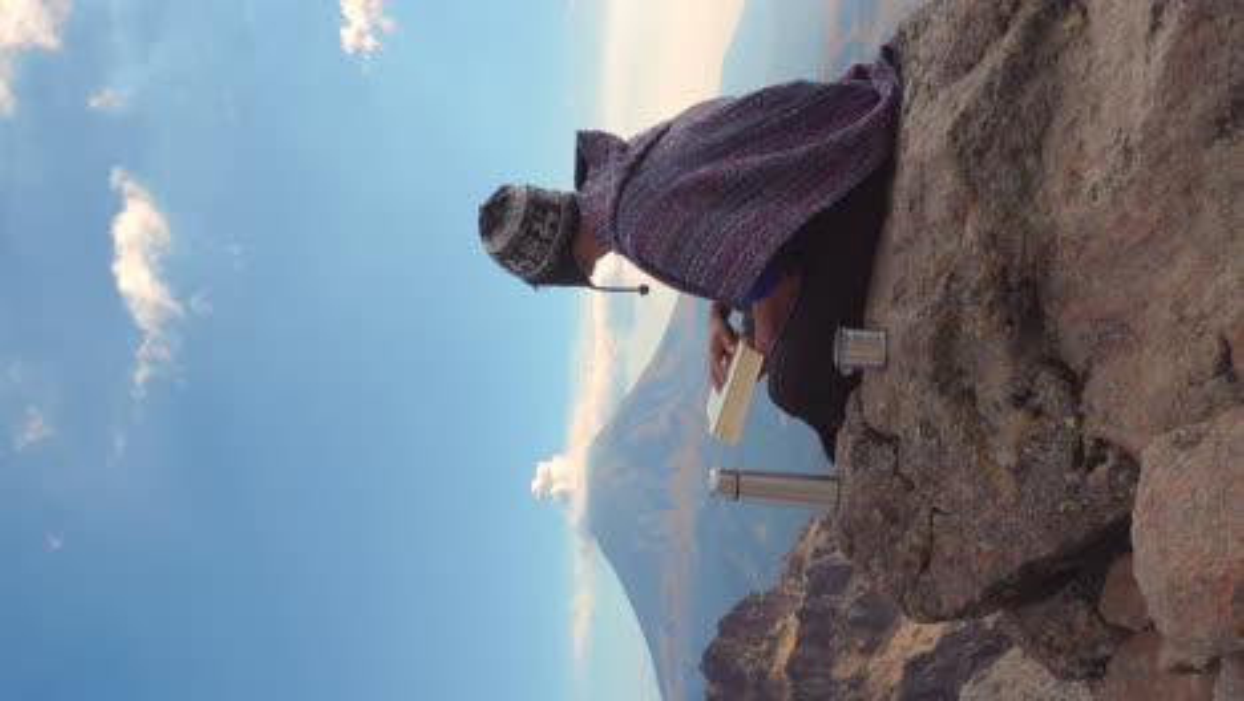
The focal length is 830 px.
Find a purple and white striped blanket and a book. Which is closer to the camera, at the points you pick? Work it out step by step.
Purple and white striped blanket: pixel (734, 176), depth ≈ 160.1 cm
Book: pixel (734, 394), depth ≈ 180.7 cm
Compare the depths: 160.1 < 180.7
Closer to the camera: purple and white striped blanket
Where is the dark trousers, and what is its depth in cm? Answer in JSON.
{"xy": [828, 306], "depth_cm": 172.9}
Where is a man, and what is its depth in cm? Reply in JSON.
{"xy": [734, 219], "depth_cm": 159.9}
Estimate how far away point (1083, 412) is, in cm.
141.7
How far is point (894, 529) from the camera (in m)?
1.783
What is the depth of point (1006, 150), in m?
1.486
